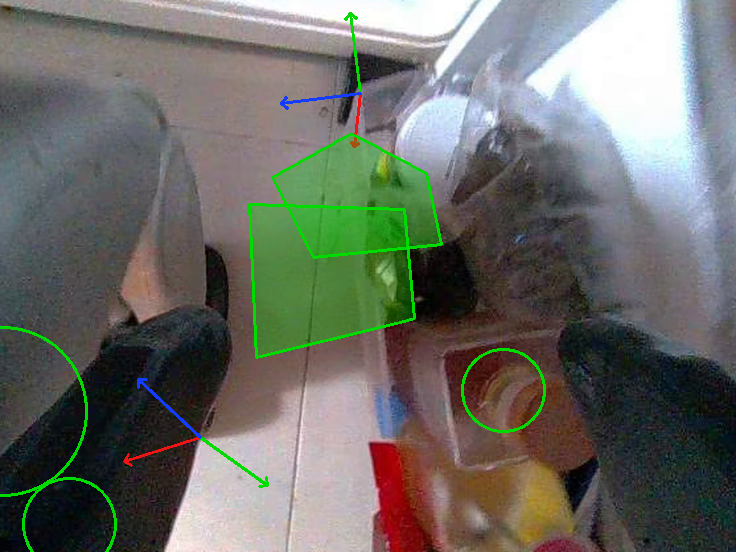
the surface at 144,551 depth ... 6.7 centimeters.
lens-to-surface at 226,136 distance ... 54.7 centimeters.
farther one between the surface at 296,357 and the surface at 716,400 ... The surface at 296,357.
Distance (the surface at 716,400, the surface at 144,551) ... 7.6 centimeters.
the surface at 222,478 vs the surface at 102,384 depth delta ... 49.4 centimeters.
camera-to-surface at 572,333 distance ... 9.9 centimeters.
